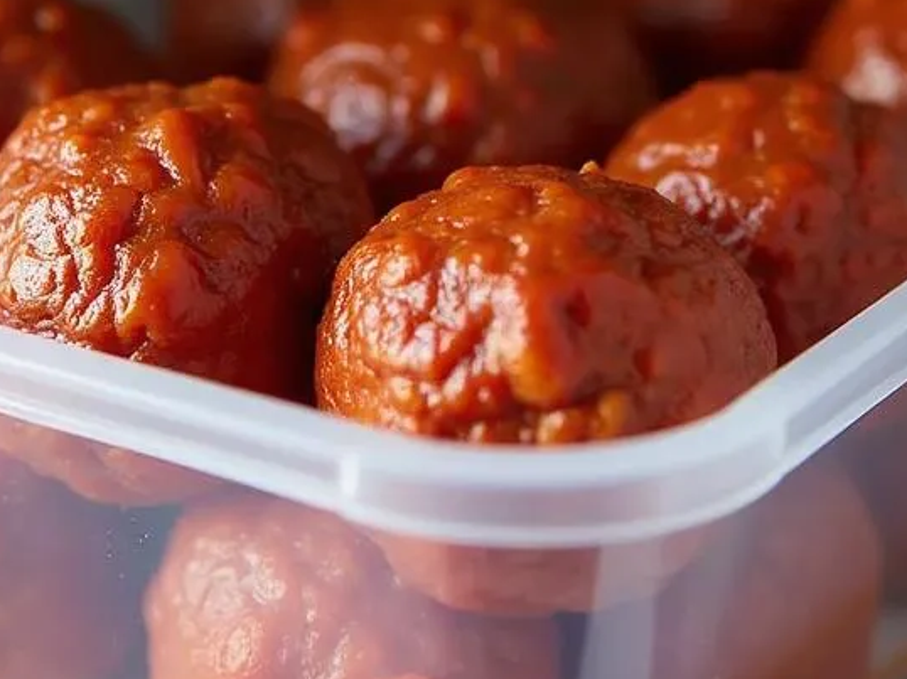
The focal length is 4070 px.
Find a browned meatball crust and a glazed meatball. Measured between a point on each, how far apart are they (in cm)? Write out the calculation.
Browned meatball crust: at (159, 246), depth ≈ 37.1 cm
Glazed meatball: at (536, 351), depth ≈ 35.0 cm
Offset across the image ≈ 3.5 cm
Depth offset = 37.1 - 35.0 = 2.1 cm
Straight-line distance = √(offset across the image² + depth offset²) = √(3.5² + 2.1²) = 4.1 cm
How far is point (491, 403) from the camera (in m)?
0.35
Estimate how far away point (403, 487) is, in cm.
34.7
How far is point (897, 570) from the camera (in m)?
0.42
